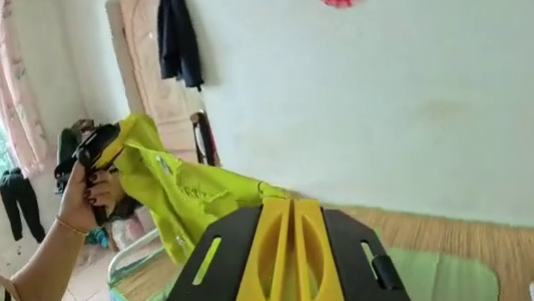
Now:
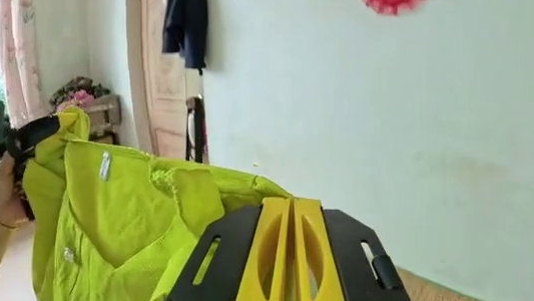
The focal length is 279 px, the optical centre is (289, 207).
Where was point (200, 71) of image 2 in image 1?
[199, 88]
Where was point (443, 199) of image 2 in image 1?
[423, 141]
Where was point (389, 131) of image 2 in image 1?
[366, 98]
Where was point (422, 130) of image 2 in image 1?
[391, 90]
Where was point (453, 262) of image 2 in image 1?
[446, 194]
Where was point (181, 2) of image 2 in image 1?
[171, 32]
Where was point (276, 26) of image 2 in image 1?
[257, 36]
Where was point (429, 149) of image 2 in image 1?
[401, 104]
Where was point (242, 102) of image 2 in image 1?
[241, 106]
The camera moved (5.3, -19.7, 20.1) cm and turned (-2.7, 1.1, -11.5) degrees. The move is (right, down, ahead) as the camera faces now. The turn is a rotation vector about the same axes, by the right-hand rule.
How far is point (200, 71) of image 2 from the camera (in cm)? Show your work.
Same point in image 1: (199, 88)
Lens distortion: too large to triangulate
Estimated depth ≈ 151.7 cm
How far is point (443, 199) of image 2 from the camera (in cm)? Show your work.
Same point in image 1: (423, 141)
Lens distortion: too large to triangulate
Estimated depth ≈ 97.8 cm
